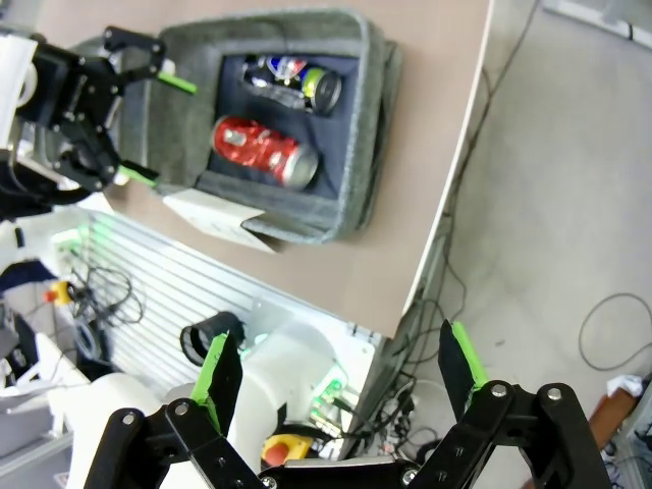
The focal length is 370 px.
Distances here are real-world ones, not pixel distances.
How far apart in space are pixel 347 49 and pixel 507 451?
1.553 meters

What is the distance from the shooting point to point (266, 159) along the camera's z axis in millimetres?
392

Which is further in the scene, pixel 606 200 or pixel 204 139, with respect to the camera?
pixel 606 200

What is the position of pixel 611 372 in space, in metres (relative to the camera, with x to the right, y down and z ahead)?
(1.048, 0.440, 1.029)

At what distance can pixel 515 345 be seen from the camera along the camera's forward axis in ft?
3.859

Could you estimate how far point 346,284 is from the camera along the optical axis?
1.437ft

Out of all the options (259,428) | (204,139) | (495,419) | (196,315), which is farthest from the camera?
(196,315)

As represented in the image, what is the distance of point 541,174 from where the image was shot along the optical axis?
1.046m

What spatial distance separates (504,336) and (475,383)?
126.0cm

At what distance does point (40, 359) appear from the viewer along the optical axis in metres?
0.952

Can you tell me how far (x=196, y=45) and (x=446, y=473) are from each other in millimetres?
512

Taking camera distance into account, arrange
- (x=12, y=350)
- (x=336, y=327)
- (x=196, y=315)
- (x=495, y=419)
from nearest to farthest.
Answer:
(x=495, y=419) → (x=336, y=327) → (x=196, y=315) → (x=12, y=350)

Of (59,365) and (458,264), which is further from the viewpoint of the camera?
(458,264)

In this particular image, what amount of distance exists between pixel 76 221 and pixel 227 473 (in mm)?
1071

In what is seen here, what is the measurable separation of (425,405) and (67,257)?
1.348 m

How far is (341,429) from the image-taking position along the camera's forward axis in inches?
22.79

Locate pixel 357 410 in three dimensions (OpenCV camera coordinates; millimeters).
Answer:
(53, 278, 615)

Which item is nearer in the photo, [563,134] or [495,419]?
[495,419]

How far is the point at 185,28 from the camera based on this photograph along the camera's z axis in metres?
0.361

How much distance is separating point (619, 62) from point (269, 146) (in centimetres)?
124.4

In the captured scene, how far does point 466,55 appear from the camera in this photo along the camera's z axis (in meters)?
0.332

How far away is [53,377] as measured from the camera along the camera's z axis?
90.0 centimetres

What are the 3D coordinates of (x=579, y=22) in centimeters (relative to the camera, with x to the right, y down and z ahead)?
(84.8, -77.2, 86.3)
